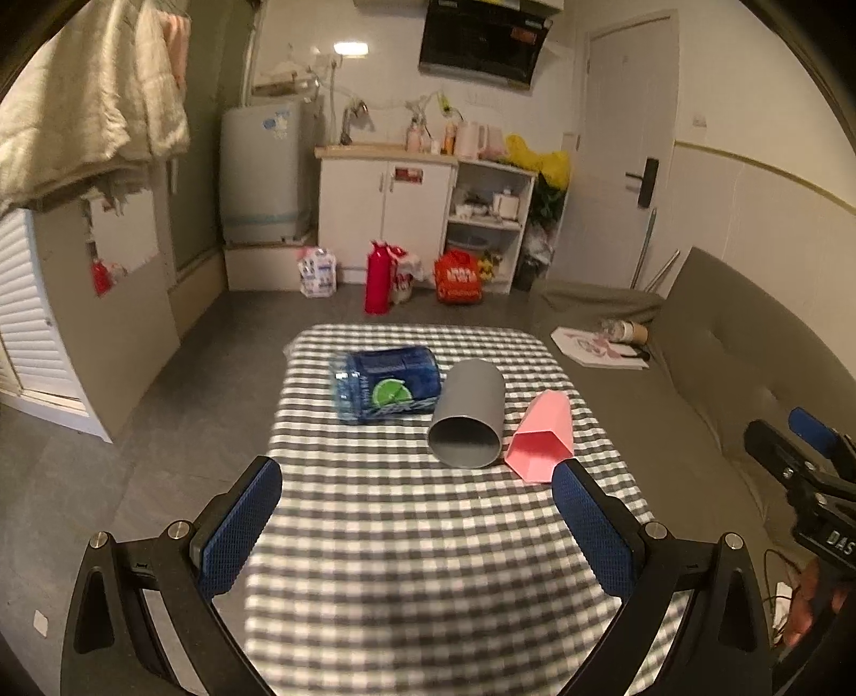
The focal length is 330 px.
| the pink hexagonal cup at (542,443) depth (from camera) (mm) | 320 |
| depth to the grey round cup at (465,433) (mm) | 347 |
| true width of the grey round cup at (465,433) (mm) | 67 |
